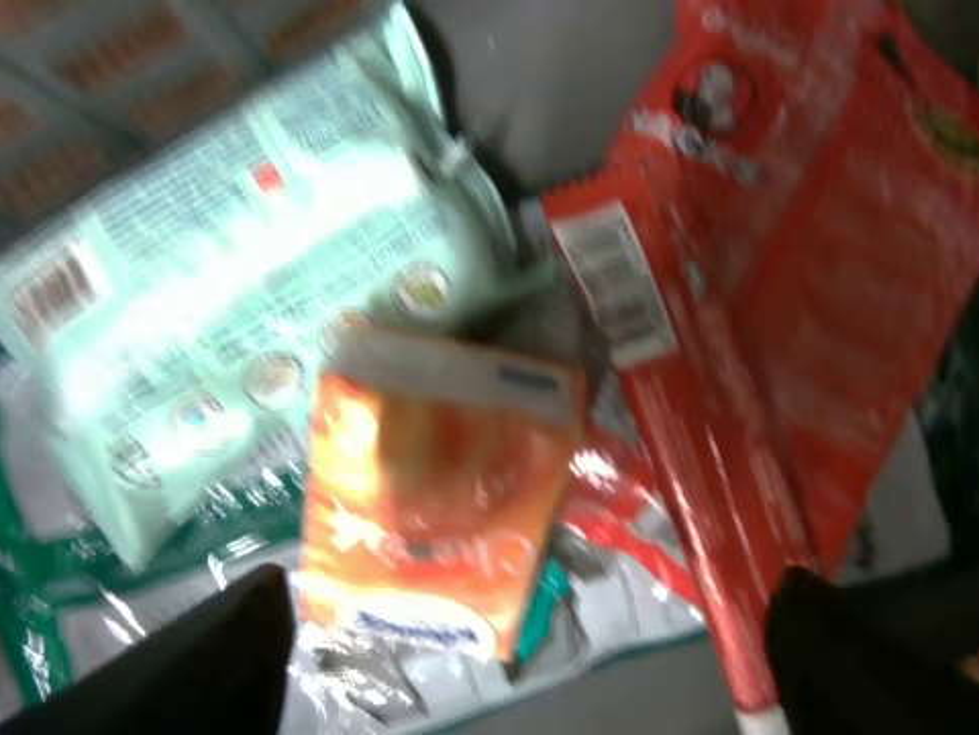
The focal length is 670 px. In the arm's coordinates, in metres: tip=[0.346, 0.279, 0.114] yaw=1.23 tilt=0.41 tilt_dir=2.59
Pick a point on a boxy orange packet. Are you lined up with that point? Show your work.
Boxy orange packet: pixel (449, 417)
Spot straight below the gripper: (505, 530)
Error right in the image ≈ -0.010 m
Error up in the image ≈ 0.023 m
Image right, in the arm's axes = (cos(yaw), sin(yaw)) = (cos(1.23), sin(1.23)) = (0.334, 0.942)
Image up, in the arm's axes = (-sin(yaw), cos(yaw)) = (-0.942, 0.334)
Move = error right · image right + error up · image up = -0.010 · (0.334, 0.942) + 0.023 · (-0.942, 0.334) = (-0.025, -0.002) m
New position = tip + move = (0.346, 0.279) + (-0.025, -0.002) = (0.321, 0.277) m
Distance to move = √((-0.025)² + (-0.002)²) = 0.025 m
Lined up (within 0.02 m)? 0.025 ≥ 0.02, so no
